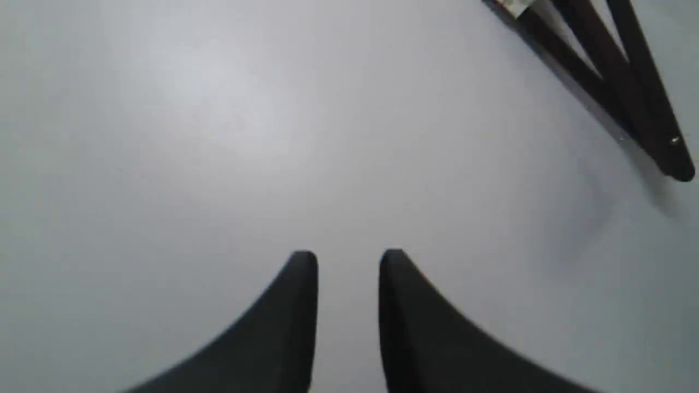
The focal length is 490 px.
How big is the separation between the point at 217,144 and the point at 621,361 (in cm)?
25.7

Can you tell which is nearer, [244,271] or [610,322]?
[244,271]

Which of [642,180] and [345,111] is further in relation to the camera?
[642,180]

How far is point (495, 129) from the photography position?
0.931ft

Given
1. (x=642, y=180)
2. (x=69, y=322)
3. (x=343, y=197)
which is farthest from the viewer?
(x=642, y=180)

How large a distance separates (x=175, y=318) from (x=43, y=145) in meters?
0.10

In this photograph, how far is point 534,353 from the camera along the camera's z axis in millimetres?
269

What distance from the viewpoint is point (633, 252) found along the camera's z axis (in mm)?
299

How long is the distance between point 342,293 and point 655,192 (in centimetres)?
21.2

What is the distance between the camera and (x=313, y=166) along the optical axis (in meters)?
0.25

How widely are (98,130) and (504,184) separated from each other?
21.2cm

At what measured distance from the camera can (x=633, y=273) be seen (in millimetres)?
297

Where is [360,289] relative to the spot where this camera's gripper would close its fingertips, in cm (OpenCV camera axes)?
(0.7, 3.2, 12.6)

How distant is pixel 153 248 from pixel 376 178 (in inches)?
4.45

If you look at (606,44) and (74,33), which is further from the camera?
(606,44)

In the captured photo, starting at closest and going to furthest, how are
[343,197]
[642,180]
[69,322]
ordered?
[69,322] → [343,197] → [642,180]

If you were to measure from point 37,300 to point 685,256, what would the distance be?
1.170 feet

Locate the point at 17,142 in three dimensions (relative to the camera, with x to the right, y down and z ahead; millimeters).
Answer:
(-141, -11, 214)

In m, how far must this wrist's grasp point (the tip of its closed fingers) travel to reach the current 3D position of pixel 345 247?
0.13

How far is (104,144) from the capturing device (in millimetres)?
224

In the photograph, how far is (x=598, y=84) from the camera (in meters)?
0.30

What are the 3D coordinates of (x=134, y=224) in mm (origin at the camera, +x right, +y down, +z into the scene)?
(-94, 25, 222)

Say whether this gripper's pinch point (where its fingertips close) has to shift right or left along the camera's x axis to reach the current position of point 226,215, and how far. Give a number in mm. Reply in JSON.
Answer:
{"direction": "left", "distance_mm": 58}

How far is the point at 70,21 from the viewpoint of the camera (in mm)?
229

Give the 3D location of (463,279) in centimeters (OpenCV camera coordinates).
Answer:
(6.4, 6.0, 26.5)

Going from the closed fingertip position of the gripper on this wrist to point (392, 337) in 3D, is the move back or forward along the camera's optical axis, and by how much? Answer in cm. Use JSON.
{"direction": "back", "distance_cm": 2.2}

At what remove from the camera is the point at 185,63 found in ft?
0.79
